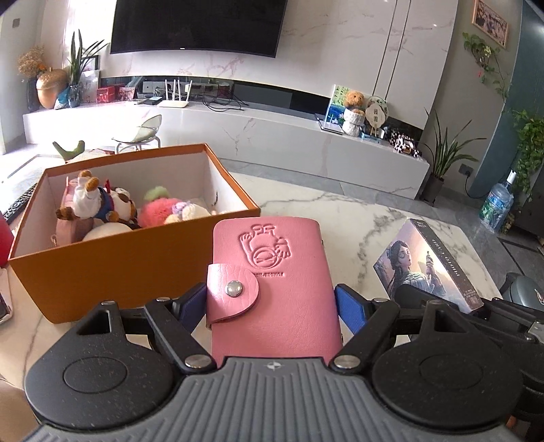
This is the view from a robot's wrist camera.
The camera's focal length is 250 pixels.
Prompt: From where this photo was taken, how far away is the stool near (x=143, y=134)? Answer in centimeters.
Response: 123.5 cm

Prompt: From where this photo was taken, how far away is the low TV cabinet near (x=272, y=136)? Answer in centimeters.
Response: 148.2 cm

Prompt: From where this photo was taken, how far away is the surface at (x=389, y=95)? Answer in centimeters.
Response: 147.9 cm

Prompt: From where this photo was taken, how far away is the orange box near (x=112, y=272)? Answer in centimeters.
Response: 22.7 cm

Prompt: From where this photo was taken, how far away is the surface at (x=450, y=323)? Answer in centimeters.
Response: 7.6 cm

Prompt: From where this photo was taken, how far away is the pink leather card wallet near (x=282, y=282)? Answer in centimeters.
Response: 13.5 cm

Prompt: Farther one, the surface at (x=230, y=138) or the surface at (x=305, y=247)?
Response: the surface at (x=230, y=138)

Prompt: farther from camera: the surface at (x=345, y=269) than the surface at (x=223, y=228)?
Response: yep

